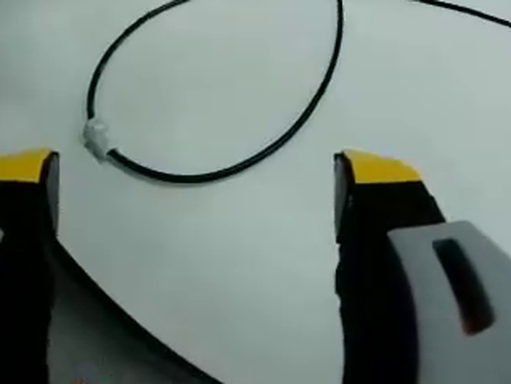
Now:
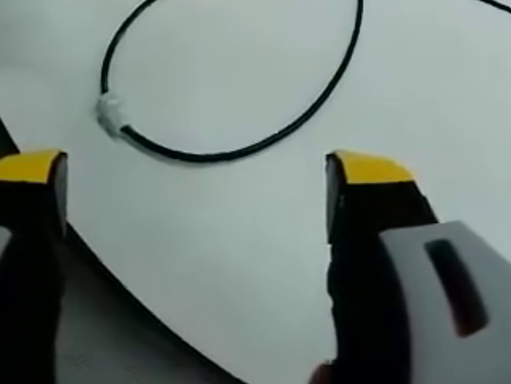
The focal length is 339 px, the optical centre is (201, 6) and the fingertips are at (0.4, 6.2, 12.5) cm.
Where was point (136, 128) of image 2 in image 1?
[122, 152]
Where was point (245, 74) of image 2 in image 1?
[228, 95]
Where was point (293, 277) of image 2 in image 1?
[283, 286]
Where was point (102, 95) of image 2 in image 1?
[88, 121]
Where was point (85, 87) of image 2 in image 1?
[72, 113]
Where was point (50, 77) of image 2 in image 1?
[38, 104]
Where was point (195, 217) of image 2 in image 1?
[182, 235]
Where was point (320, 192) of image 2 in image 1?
[324, 194]
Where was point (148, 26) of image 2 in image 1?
[134, 51]
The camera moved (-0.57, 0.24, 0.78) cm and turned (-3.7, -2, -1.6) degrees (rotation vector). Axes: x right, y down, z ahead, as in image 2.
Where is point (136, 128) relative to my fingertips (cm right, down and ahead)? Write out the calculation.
Same point in image 1: (122, 152)
Lens distortion: too large to triangulate
Depth ~ 24.9 cm
Right of the camera ~ -5.1 cm
Down from the camera ~ 9.5 cm
Offset = (right, down, depth) - fingertips = (-5.1, 9.5, 24.9) - (0.4, 6.2, 12.5) = (-5.5, 3.3, 12.4) cm
Would the fingertips close on that exact spot? no
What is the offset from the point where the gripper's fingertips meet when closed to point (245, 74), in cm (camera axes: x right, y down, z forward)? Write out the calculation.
Same point in image 1: (228, 95)
Lens distortion: small
Corrected for the turn = (228, 95) rotated by (3.7, 2, 1.6) degrees = (237, 73)
Shift in x = 237 - 245 = -8 px, too small to triangulate
Depth ~ 28.8 cm
Right of the camera = (x - centre x) * depth / focal length = (245 - 201) * 28.8 / 339 = 3.7 cm
Down from the camera = (y - centre y) * depth / focal length = (74 - 6) * 28.8 / 339 = 5.8 cm
Offset = (right, down, depth) - fingertips = (3.7, 5.8, 28.8) - (0.4, 6.2, 12.5) = (3.3, -0.4, 16.3) cm
Would the fingertips close on that exact spot? no
